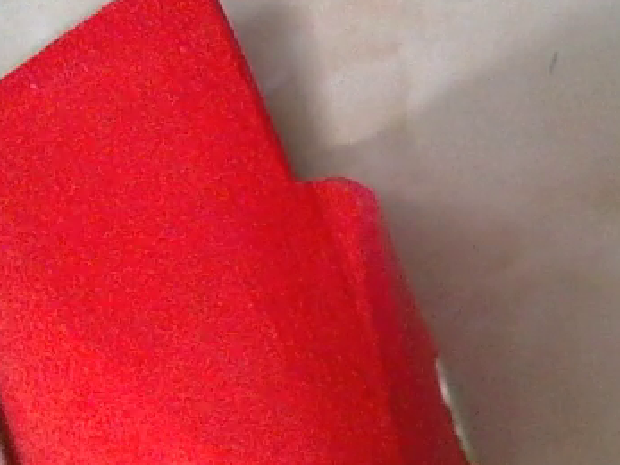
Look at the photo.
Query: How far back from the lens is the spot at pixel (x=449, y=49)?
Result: 8.1 cm.
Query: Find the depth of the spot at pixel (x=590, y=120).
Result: 7.3 cm.
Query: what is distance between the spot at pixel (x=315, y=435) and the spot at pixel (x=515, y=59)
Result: 5.2 cm.
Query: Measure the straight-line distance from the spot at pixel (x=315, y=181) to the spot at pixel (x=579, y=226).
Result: 3.2 cm.
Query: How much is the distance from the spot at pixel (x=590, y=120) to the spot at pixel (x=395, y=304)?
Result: 3.0 cm.
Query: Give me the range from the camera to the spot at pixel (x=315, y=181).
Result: 8.7 cm.
